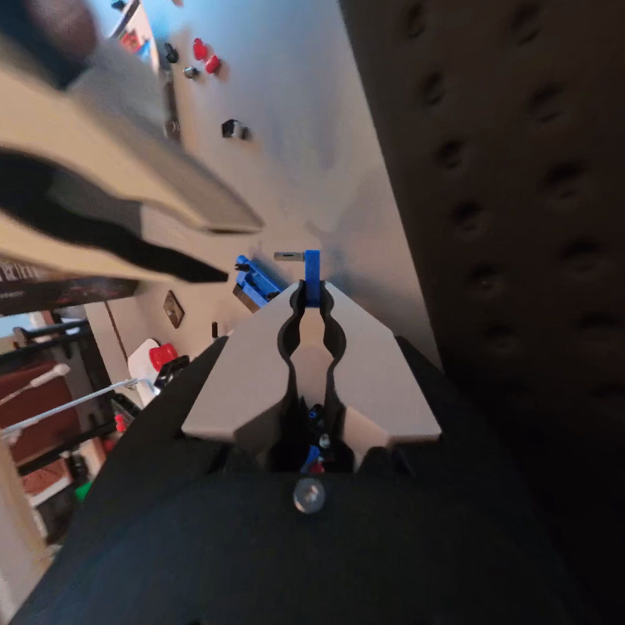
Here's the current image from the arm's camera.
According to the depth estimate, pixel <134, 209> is 4.8 in from the camera.
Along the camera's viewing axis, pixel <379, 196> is 5.0 in out.
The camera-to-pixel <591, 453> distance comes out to 3.4 in.
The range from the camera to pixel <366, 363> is 3.3 in.
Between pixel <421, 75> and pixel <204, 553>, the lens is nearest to pixel <204, 553>.
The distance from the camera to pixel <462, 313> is 3.9 in.
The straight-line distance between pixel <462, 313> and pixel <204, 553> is 4.0 in.
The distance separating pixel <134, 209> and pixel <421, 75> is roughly 5.0 in.
